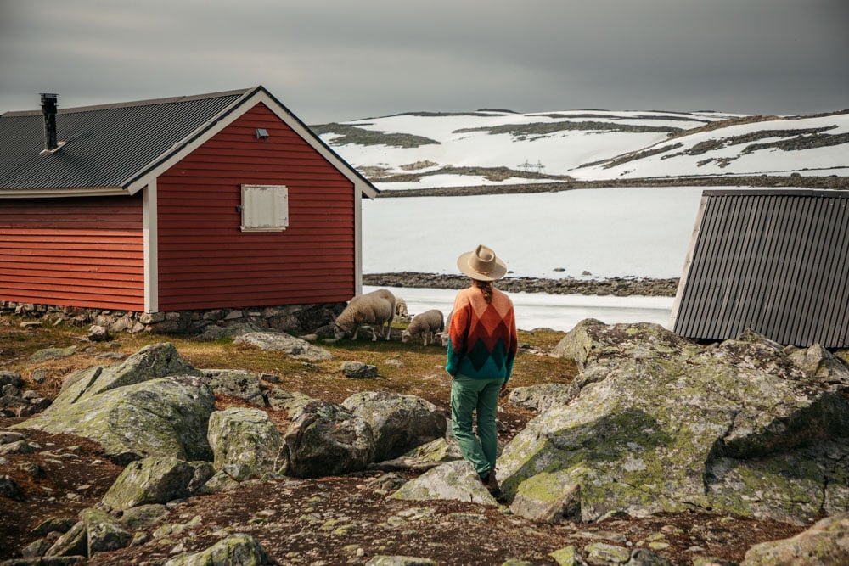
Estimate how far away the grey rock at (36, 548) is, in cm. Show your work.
Edges: (23, 557), (50, 541)
Real span ≈ 27.0 cm
Apparent span = √((50 − 23)² + (557 − 541)²) = 31 px
Focal length ≈ 850 px
Distance from the camera = focal length × real span / apparent span = 850 × 27.0 / 31 = 740.3 cm
